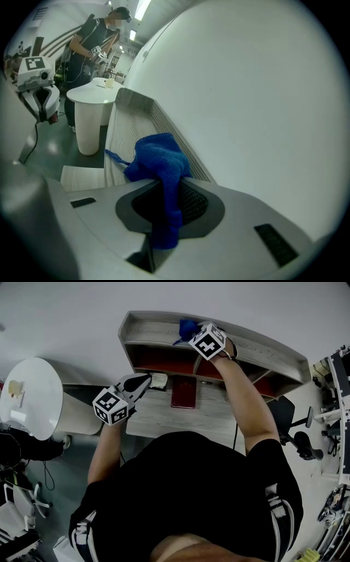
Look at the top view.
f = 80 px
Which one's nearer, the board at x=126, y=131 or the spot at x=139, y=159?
Should be the spot at x=139, y=159.
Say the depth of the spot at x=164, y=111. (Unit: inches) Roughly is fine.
9 inches from the camera.
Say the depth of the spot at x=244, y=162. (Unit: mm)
The camera is 91 millimeters from the spot at x=244, y=162.
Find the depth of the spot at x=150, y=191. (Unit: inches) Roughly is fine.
The camera is 3 inches from the spot at x=150, y=191.
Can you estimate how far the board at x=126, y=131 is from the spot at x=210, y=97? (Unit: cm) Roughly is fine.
Somewhere around 19 centimeters.
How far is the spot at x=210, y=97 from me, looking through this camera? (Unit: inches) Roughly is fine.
6 inches or so.
